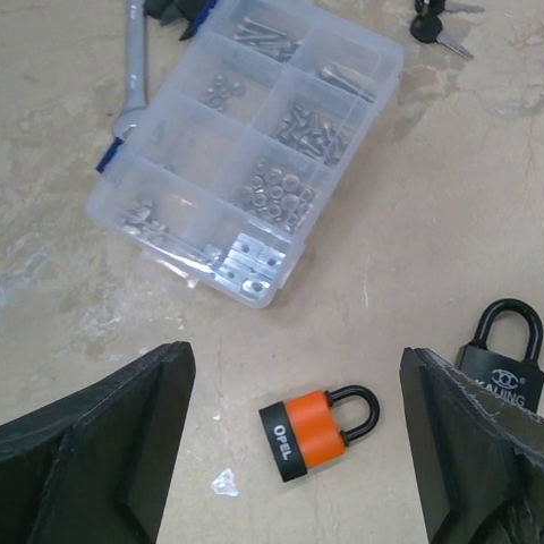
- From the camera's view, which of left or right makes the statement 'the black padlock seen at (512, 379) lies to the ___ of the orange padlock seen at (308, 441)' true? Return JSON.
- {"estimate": "right"}
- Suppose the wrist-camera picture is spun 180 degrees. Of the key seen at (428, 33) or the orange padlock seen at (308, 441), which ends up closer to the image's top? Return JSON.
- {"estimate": "the orange padlock"}
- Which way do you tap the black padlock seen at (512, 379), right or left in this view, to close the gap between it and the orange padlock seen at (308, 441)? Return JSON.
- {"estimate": "left"}
